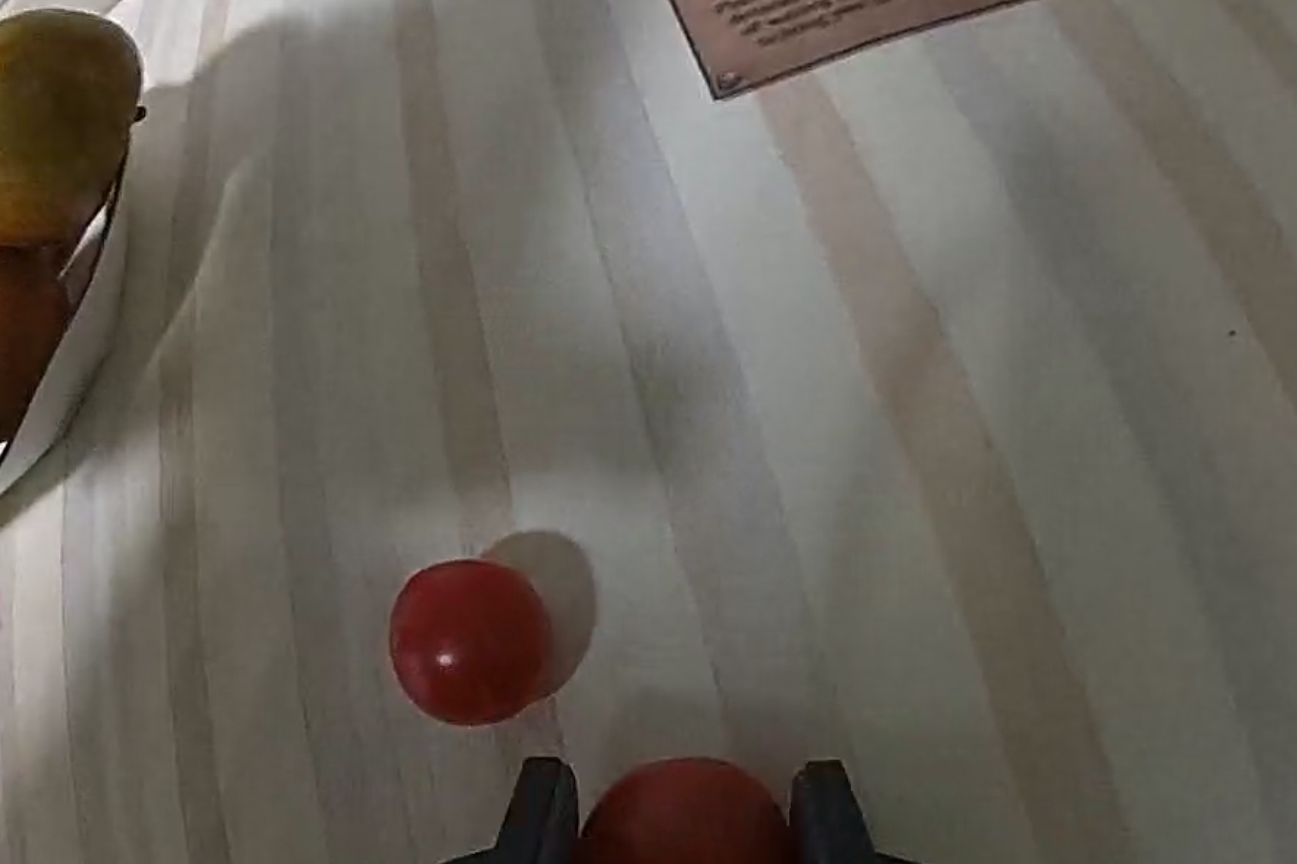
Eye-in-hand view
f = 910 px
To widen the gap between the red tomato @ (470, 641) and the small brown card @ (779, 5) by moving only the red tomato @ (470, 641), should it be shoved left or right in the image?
left
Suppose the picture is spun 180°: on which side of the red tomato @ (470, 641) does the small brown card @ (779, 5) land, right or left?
left
